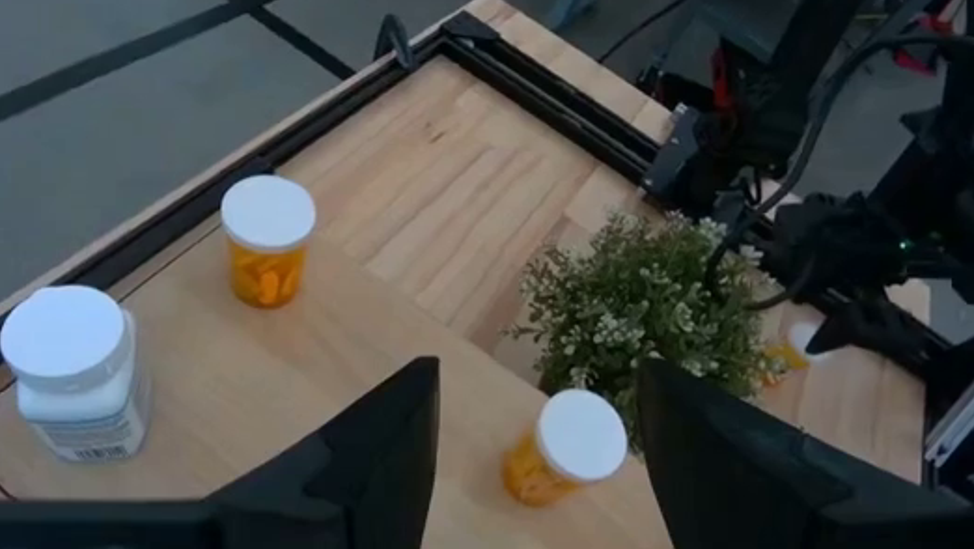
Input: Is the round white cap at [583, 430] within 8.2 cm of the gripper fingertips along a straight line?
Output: no
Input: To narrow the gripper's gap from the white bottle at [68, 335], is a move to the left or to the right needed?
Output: left
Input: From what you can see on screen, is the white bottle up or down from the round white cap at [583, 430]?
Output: up
